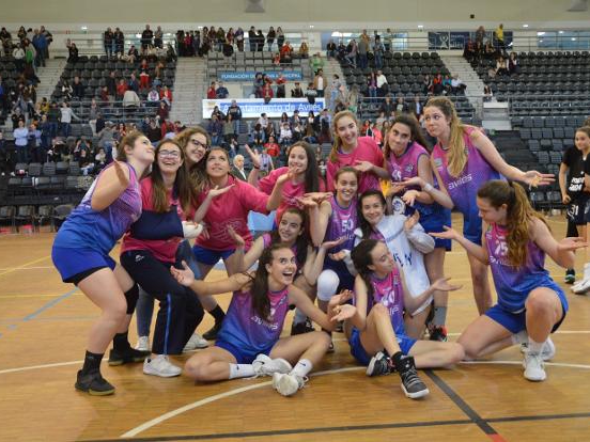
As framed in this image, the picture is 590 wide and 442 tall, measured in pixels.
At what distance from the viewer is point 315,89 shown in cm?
2057

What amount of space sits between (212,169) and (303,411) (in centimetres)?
211

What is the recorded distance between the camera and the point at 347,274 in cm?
456

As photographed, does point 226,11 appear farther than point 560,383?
Yes

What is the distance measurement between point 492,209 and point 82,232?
8.50ft

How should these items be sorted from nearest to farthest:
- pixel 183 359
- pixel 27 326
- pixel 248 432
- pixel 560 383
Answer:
pixel 248 432
pixel 560 383
pixel 183 359
pixel 27 326

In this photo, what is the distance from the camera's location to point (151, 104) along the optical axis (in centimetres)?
2105

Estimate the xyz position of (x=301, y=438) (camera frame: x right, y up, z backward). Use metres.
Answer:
(0.03, -1.08, -2.99)

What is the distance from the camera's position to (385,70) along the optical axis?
24.2m

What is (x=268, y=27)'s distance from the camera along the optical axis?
88.7ft

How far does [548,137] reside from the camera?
62.8ft

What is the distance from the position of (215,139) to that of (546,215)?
9856 millimetres

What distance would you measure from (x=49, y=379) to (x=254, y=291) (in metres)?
1.51

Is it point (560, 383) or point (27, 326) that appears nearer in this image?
point (560, 383)

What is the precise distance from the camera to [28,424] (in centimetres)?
333

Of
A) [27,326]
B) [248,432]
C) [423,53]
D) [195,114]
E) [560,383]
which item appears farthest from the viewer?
[423,53]

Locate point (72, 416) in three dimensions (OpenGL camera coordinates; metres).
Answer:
(-1.25, -1.10, -3.41)

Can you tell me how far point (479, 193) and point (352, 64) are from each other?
21.6 m

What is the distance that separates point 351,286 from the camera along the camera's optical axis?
15.2 ft

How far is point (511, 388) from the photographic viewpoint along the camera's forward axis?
142 inches

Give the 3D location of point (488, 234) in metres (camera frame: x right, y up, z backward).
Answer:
(1.31, -0.09, -4.04)

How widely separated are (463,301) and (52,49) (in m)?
24.9
